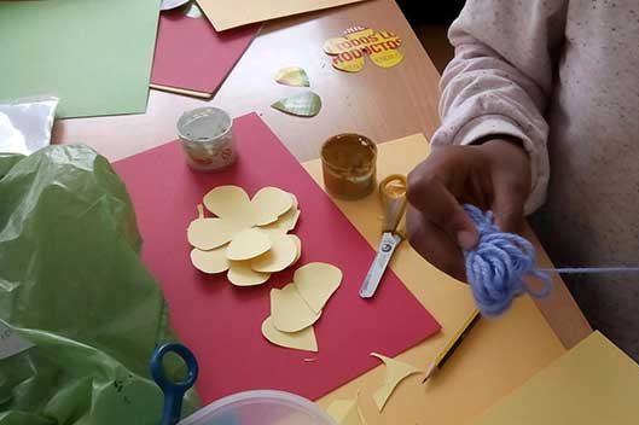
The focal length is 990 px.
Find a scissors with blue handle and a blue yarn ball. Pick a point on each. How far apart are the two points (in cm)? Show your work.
Scissors with blue handle: at (170, 411), depth ≈ 69.8 cm
Blue yarn ball: at (500, 266), depth ≈ 66.8 cm
Offset across the image ≈ 25.1 cm
Depth offset = 69.8 - 66.8 = 3.0 cm
Distance = sqrt(offset across the image^2 + depth offset^2) = sqrt(25.1^2 + 3.0^2) = 25.3 cm
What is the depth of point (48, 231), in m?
0.733
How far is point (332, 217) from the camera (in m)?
0.905
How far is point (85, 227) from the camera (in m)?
0.745
